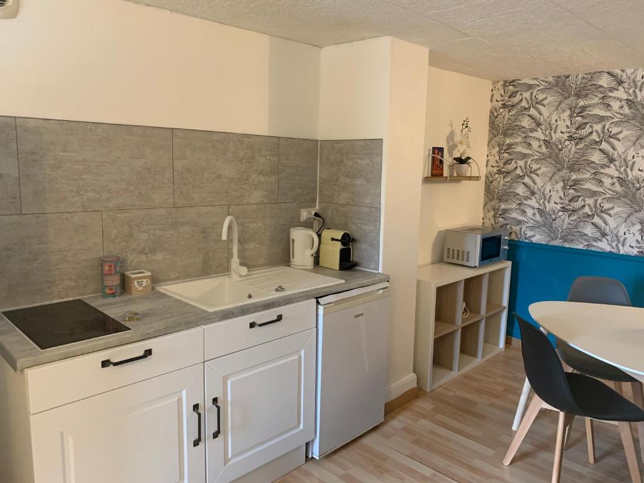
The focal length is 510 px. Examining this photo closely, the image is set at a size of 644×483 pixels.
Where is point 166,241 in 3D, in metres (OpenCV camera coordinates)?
(-0.78, 0.00, 2.53)

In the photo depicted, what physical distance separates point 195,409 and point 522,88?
11.4 ft

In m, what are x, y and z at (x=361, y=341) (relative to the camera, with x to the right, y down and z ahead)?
(0.22, 0.55, 2.77)

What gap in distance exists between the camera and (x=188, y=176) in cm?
258

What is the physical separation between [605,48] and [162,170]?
2.59 metres

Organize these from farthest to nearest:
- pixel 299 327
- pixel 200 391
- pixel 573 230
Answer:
1. pixel 573 230
2. pixel 299 327
3. pixel 200 391

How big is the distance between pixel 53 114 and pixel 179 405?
1308mm

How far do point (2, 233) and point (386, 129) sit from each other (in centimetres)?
195

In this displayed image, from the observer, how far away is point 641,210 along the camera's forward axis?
3.59 metres

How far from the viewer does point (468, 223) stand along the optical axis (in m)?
4.30

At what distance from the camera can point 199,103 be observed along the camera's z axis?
256 cm

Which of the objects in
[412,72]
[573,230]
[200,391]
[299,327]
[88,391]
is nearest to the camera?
[88,391]

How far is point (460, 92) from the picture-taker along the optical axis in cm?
393

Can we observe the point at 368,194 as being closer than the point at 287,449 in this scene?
No

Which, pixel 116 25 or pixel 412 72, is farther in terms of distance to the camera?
pixel 412 72

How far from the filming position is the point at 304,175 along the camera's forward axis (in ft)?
10.3

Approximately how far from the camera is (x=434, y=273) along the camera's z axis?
3.61 metres

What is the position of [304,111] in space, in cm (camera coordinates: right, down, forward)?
(-11, -80, 309)

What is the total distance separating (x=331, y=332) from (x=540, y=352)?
98 centimetres

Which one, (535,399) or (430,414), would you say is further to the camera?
(430,414)

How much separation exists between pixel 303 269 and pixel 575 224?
2.27 metres

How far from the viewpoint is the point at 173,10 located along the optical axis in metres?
2.38

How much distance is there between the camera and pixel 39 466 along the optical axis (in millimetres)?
1654
